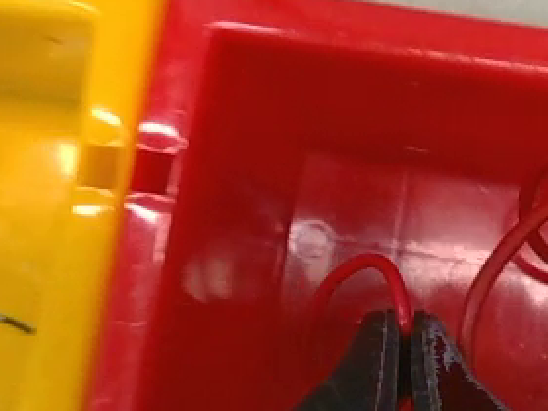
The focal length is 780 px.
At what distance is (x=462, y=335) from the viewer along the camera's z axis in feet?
0.60

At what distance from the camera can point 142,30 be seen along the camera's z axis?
0.14 metres

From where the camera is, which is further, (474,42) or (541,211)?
(541,211)

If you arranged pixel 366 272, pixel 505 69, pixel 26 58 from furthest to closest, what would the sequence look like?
pixel 366 272, pixel 26 58, pixel 505 69

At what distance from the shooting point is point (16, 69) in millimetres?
188

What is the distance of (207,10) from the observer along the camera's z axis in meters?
0.14

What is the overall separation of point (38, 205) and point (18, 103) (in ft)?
0.09

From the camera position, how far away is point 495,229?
0.622 ft

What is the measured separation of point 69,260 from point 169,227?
18mm

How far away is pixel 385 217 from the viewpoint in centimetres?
19.6

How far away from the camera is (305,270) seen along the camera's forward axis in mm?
199

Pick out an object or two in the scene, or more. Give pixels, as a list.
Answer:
- red cable (397, 292)

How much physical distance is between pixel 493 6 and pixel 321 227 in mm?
75

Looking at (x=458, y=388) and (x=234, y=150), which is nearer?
(x=458, y=388)

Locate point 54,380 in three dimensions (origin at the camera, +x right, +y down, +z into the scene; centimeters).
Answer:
(-3.6, 2.9, 13.5)

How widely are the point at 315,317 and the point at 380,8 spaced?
0.297ft

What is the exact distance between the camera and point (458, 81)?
13.0cm

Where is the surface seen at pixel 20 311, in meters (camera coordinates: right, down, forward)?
(-0.067, 0.029, 0.220)
